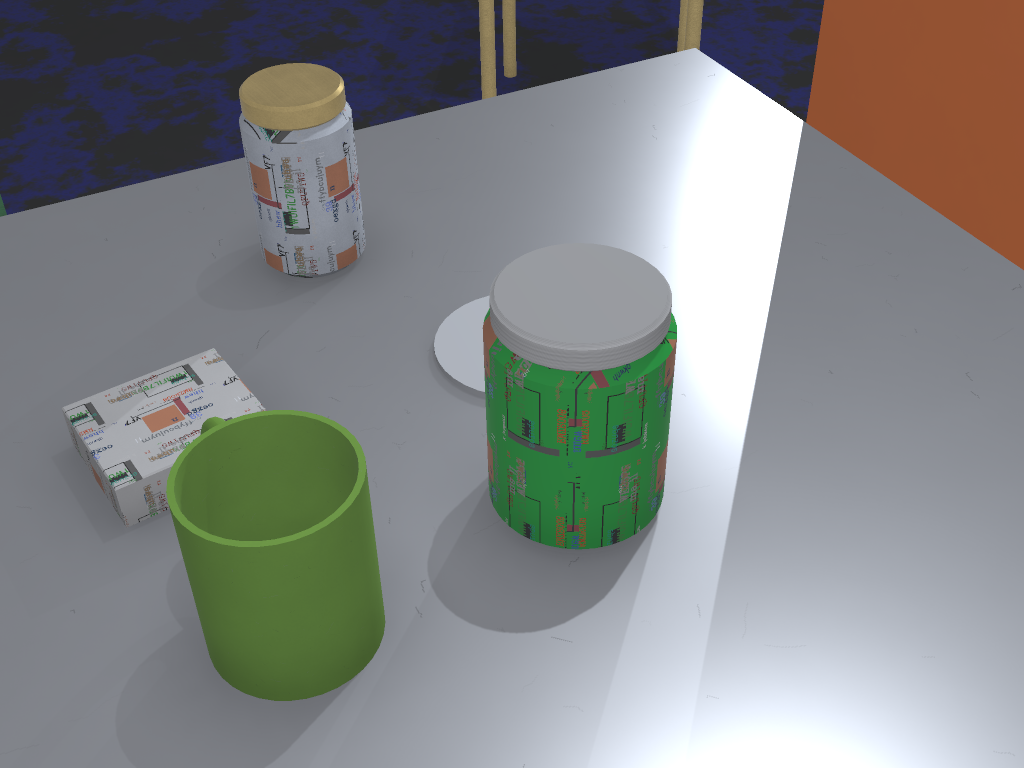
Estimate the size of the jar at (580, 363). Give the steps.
Real size: about 14.2 cm
Edges: (580, 243), (580, 548)
Apparent size = 548 - 243 = 305 px
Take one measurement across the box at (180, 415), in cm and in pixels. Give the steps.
Real size: about 8.8 cm
Edges: (92, 472), (239, 379)
Apparent size = sqrt((239 - 92)^2 + (472 - 379)^2) = 174 px
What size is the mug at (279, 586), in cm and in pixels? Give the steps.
Real size: about 12.3 cm
Edges: (258, 412), (293, 699)
Apparent size = sqrt((293 - 258)^2 + (699 - 412)^2) = 289 px
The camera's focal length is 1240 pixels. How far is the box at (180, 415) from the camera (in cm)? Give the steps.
Depth = focal length * real size / apparent size = 1240 * 8.8 / 174 = 62.7 cm
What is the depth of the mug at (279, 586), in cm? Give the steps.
Depth = focal length * real size / apparent size = 1240 * 12.3 / 289 = 52.8 cm
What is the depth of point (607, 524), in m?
0.58
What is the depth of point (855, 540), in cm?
59.4
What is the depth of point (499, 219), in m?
0.82
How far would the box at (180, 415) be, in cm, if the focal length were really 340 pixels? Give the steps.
Depth = focal length * real size / apparent size = 340 * 8.8 / 174 = 17.2 cm
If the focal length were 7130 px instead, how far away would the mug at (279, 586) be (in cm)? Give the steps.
Depth = focal length * real size / apparent size = 7130 * 12.3 / 289 = 303.5 cm
